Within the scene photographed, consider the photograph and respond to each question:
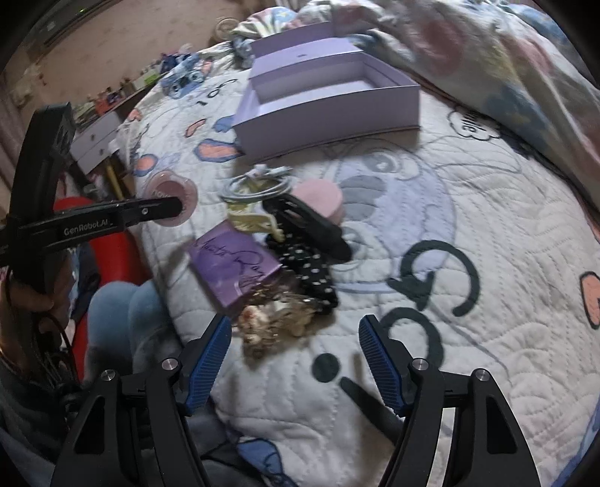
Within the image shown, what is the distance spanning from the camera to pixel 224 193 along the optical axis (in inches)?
8.06

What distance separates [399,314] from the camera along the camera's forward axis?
13.9cm

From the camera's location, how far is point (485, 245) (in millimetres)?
146

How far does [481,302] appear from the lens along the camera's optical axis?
126 mm

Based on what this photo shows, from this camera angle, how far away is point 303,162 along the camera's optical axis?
243mm

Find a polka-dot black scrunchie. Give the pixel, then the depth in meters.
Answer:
[311, 274], 0.148 meters

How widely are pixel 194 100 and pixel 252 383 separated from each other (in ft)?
2.435

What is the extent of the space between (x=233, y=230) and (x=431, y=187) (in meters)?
0.188

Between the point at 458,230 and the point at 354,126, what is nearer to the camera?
the point at 458,230

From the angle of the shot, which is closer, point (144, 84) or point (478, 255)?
point (478, 255)

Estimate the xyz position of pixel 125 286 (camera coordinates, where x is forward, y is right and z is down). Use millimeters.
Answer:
(273, -254, 46)

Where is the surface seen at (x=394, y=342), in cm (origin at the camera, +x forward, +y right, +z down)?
(8.7, 4.2, 3.7)

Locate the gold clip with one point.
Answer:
[274,322]

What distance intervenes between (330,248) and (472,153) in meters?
0.220

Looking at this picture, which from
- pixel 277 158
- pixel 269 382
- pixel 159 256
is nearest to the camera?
pixel 269 382

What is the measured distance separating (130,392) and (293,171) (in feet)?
0.788

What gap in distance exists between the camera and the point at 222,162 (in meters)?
0.294

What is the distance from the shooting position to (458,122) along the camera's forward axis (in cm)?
23.3

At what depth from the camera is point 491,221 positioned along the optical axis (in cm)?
15.3
